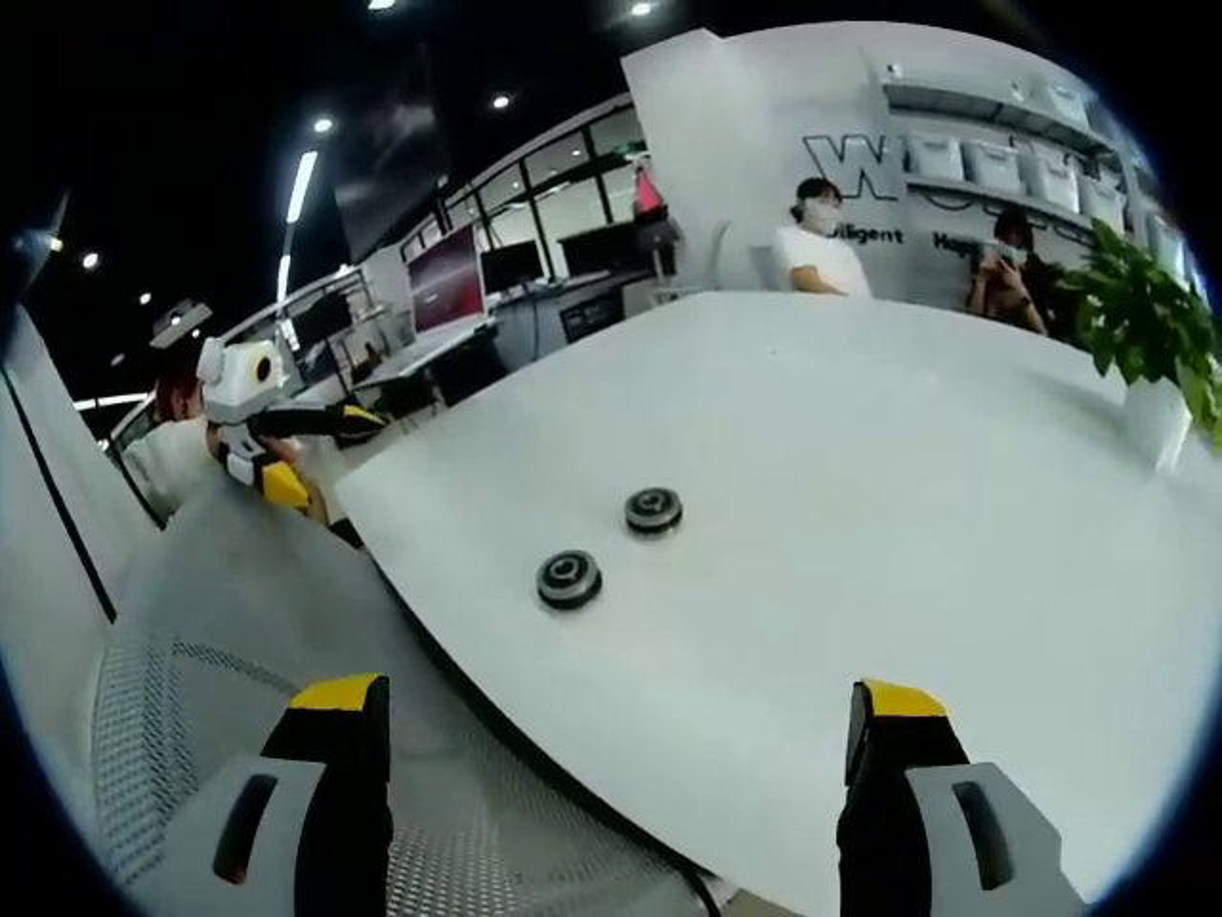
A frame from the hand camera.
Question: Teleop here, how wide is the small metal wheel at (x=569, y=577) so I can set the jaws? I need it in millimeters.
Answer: A gripper closing on the small metal wheel at (x=569, y=577) needs an opening of about 42 mm.

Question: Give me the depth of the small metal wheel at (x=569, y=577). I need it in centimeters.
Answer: The estimated depth of the small metal wheel at (x=569, y=577) from the camera is 25 cm.

